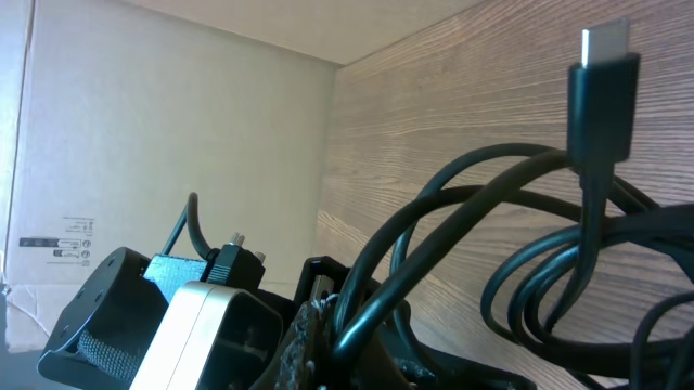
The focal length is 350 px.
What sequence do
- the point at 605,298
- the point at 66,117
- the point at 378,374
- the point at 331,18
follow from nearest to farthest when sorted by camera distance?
the point at 378,374, the point at 605,298, the point at 331,18, the point at 66,117

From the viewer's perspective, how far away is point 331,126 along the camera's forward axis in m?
0.942

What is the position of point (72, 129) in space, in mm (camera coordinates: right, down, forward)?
(-587, -137, 752)

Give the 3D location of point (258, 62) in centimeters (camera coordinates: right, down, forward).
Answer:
(-21.1, -32.4, 86.8)

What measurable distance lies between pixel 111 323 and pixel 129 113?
76.9cm

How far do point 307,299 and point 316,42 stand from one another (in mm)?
684

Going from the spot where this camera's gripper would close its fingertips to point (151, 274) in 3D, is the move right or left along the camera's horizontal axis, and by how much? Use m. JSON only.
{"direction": "left", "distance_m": 0.098}

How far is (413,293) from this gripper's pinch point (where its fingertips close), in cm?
47.9

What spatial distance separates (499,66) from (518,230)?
0.651ft

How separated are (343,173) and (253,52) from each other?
1.222 feet

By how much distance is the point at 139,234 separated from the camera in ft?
2.714

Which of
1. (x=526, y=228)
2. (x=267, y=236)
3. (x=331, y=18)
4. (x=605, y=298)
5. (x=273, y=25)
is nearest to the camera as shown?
(x=605, y=298)

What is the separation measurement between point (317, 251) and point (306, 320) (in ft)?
2.930

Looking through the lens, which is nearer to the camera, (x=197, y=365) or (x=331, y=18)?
(x=197, y=365)

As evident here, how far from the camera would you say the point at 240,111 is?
873 millimetres

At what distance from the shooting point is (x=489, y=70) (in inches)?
17.24

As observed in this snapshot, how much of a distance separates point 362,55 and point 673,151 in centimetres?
61.4

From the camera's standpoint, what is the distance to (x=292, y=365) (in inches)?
2.46

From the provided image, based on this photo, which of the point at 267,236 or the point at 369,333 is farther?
the point at 267,236

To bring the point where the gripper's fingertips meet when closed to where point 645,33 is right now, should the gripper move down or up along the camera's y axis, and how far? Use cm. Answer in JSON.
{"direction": "up", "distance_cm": 16.6}

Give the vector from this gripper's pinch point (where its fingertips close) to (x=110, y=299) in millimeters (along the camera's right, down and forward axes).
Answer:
(-109, 15, 68)

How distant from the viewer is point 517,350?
36.8 centimetres

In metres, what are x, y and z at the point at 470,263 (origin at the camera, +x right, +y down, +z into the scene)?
(0.159, 0.089, 0.442)

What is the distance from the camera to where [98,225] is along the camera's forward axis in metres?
0.792

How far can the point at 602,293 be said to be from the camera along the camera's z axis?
29.9cm

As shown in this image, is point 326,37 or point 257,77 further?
point 257,77

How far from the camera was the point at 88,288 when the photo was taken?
18.8 cm
